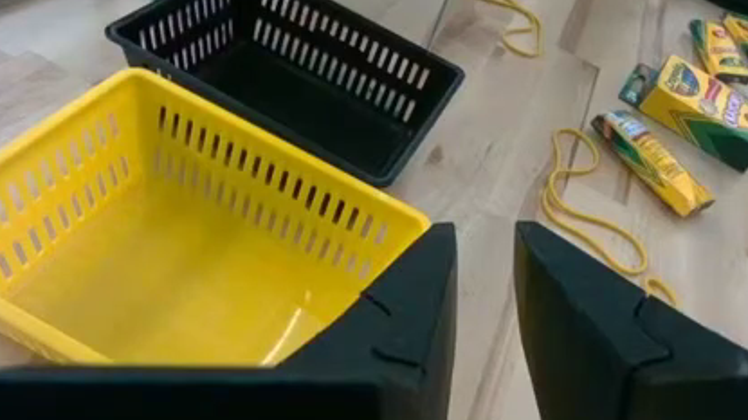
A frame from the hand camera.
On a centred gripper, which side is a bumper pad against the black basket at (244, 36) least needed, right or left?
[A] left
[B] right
B

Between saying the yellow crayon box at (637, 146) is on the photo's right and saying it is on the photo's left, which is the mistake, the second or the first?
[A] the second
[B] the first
A

